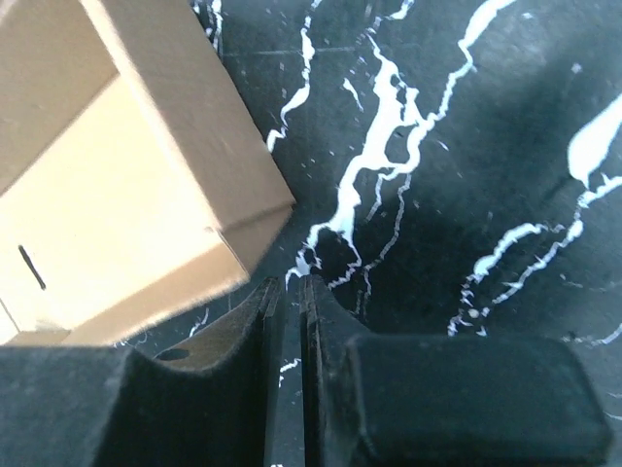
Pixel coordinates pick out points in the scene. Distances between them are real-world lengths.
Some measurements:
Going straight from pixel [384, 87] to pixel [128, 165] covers 12.2 centimetres.
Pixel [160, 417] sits 4.1 centimetres from the camera.
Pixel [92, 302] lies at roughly 21.8 centimetres from the camera.
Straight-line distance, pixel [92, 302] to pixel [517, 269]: 21.6 centimetres.
